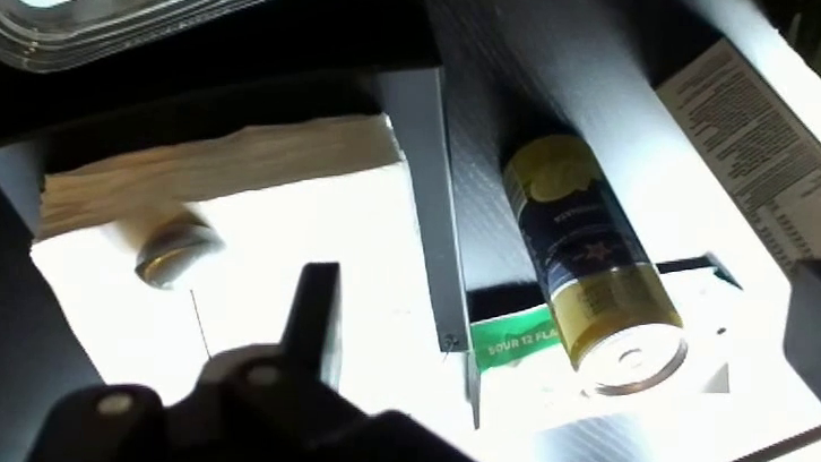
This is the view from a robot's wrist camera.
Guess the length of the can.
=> 146 millimeters
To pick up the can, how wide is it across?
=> 52 millimeters
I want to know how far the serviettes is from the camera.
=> 371 millimeters
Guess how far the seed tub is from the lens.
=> 318 millimeters
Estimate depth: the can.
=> 411 millimeters
